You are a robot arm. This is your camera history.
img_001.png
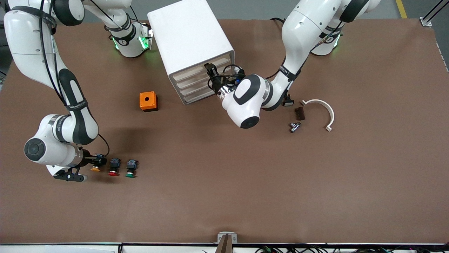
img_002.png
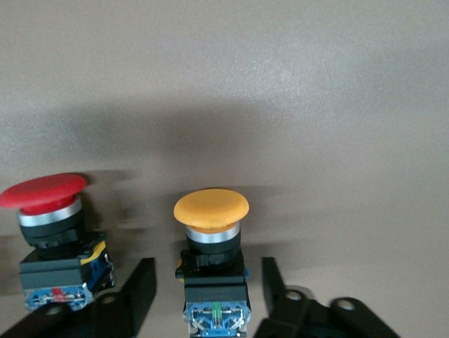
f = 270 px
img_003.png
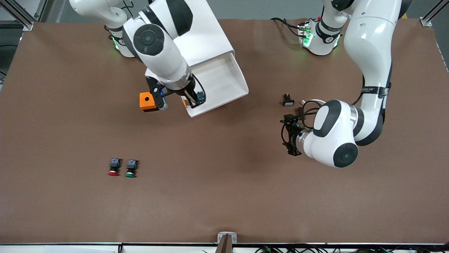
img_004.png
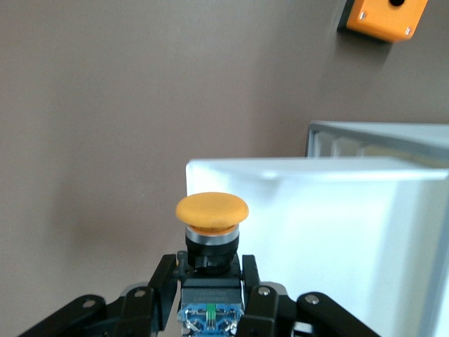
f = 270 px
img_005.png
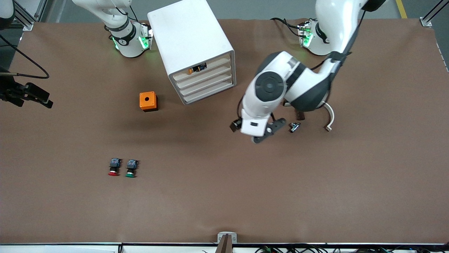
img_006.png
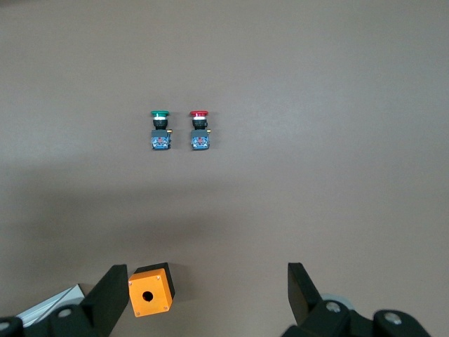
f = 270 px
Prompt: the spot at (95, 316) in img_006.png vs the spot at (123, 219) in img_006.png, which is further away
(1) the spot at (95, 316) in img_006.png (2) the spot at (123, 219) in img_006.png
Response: (2) the spot at (123, 219) in img_006.png

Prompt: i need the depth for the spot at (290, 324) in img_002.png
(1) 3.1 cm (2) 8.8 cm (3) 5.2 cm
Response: (2) 8.8 cm

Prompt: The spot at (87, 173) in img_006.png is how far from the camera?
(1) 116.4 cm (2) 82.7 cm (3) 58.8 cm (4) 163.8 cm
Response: (3) 58.8 cm

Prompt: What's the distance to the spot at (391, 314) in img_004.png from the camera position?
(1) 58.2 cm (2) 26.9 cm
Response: (2) 26.9 cm

